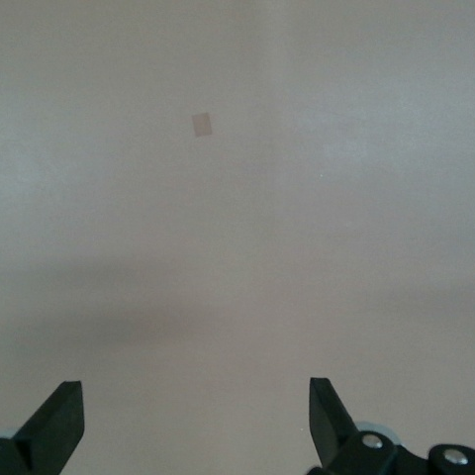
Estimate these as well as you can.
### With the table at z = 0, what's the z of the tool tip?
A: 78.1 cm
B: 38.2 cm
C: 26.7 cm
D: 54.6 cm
B: 38.2 cm

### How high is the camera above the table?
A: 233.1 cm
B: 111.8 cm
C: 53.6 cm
C: 53.6 cm

